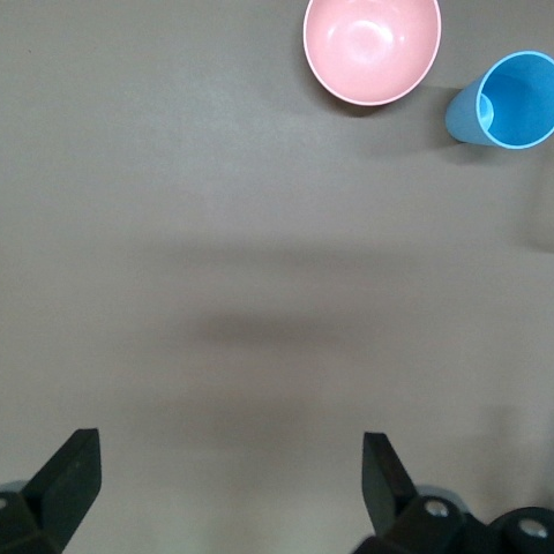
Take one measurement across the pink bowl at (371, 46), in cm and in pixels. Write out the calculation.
True span ≈ 13.0 cm
Opposite edges: (305, 53), (436, 53)
Apparent span = 436 - 305 = 131 px
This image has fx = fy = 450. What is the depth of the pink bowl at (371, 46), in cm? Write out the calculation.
Distance from the camera = focal length * true span / apparent span = 450 * 13.0 / 131 = 44.7 cm
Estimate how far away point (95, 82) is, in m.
0.491
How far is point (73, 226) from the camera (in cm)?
52.6
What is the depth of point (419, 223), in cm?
52.8
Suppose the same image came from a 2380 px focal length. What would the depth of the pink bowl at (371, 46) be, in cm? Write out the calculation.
Distance from the camera = focal length * true span / apparent span = 2380 * 13.0 / 131 = 236.2 cm
